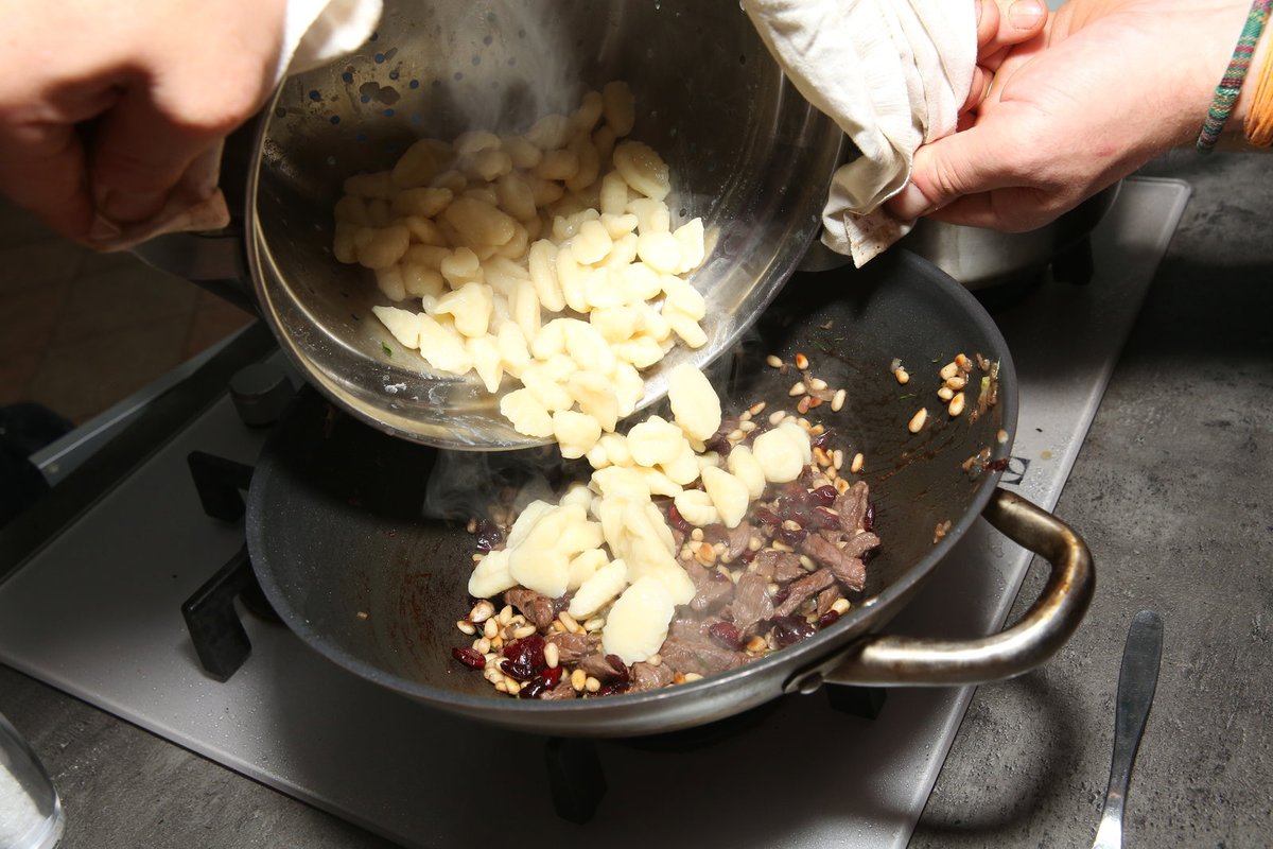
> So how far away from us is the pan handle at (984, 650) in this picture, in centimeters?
It's about 48.3 cm away.
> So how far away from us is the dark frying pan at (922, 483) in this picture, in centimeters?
It's about 61.9 cm away.
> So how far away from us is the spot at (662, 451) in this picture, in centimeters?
It's about 64.3 cm away.
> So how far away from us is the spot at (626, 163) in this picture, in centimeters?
It's about 64.5 cm away.
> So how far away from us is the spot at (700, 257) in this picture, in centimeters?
It's about 64.8 cm away.
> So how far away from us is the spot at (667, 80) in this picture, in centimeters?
It's about 63.5 cm away.
